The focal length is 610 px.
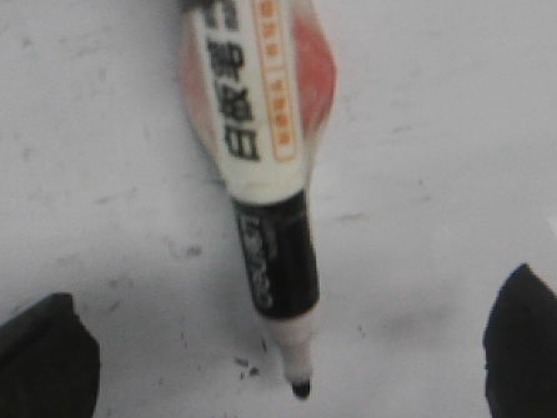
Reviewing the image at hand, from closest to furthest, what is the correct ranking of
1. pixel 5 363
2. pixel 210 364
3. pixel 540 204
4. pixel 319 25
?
pixel 5 363, pixel 319 25, pixel 540 204, pixel 210 364

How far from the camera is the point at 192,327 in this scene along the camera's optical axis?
0.16 meters

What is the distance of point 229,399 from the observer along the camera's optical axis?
0.17 meters

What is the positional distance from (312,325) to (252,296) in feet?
0.05

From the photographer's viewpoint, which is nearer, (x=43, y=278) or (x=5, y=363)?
(x=5, y=363)

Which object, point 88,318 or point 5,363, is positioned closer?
point 5,363

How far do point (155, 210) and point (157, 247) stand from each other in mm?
10

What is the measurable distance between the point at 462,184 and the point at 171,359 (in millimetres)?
89

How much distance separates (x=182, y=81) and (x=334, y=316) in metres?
0.07

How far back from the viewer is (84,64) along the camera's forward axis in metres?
0.13

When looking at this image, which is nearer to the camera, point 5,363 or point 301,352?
point 5,363

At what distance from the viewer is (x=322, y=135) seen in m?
0.13

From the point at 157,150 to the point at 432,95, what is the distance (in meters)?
0.06

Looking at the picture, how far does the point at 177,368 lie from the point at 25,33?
0.305 ft

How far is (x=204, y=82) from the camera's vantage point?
0.348 ft

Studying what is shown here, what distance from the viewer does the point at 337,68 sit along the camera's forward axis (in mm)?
126

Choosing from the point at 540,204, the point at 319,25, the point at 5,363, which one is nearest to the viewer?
the point at 5,363

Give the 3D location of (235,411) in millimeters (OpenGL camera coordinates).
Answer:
(-12, -58, -176)

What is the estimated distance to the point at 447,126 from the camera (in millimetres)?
132

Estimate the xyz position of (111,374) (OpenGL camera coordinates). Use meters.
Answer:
(-0.045, -0.045, -0.169)

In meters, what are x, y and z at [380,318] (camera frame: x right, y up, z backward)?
(0.026, -0.029, -0.159)

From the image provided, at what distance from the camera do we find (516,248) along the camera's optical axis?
147 millimetres

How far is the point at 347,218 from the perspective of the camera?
0.14 m
